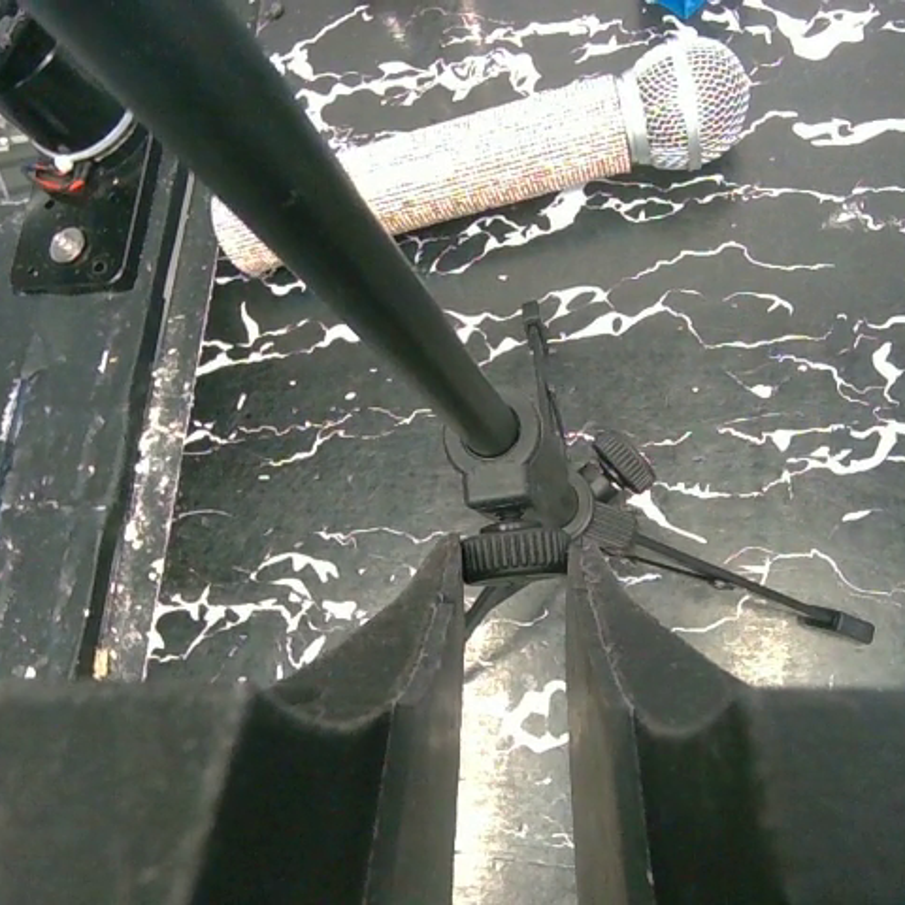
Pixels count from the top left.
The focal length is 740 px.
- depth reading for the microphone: 28.7 centimetres.
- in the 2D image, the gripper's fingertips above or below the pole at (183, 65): Below.
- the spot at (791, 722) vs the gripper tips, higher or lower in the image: Lower.
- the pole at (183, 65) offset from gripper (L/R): Left 2.5 centimetres.
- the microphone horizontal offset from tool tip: Right 5.7 centimetres.
